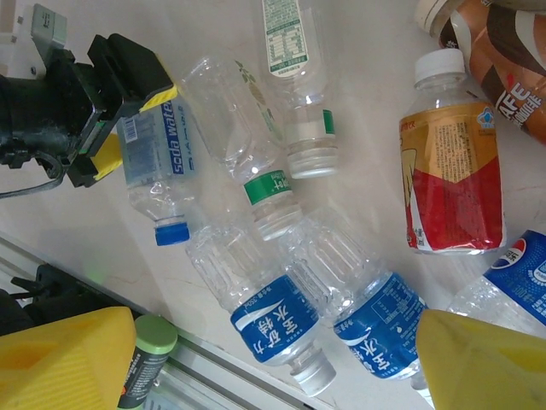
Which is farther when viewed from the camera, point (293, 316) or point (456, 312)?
point (293, 316)

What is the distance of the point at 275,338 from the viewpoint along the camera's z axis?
9.93 inches

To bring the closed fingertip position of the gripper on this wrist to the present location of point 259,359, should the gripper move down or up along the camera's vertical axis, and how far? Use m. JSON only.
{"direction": "down", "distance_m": 0.087}

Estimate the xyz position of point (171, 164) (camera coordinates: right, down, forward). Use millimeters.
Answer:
(-90, -36, 299)

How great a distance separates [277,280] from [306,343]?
5.4cm

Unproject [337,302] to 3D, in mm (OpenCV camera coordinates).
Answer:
(46, 68, 232)

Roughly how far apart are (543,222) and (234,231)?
0.227m

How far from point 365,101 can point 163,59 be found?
0.228 metres

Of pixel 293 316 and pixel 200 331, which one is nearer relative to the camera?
pixel 293 316

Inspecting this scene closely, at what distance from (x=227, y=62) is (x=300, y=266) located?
0.174m

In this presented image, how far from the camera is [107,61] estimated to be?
0.772 feet

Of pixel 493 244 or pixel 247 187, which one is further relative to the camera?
pixel 247 187

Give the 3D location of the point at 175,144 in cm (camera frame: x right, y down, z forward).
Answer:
(-8.8, -5.5, 30.8)

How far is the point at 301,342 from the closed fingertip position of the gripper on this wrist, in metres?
0.180

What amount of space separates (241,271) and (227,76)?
0.518 feet

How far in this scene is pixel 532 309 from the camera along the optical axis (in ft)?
0.617

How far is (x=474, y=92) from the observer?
222 mm

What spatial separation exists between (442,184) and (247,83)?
0.169 metres

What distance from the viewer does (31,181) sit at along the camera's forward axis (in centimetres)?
47.4

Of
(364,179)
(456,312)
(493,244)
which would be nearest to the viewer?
(493,244)

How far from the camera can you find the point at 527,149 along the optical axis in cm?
23.2

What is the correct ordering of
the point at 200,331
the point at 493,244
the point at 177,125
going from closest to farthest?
the point at 493,244, the point at 177,125, the point at 200,331

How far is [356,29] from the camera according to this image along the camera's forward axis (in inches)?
10.97

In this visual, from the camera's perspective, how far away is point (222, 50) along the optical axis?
13.16 inches

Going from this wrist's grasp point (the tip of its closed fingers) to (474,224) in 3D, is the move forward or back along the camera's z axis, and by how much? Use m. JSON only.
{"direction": "forward", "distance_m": 0.104}

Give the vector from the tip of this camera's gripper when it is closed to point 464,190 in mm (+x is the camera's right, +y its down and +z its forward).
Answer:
(115, -43, 106)

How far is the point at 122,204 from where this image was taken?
0.400 meters
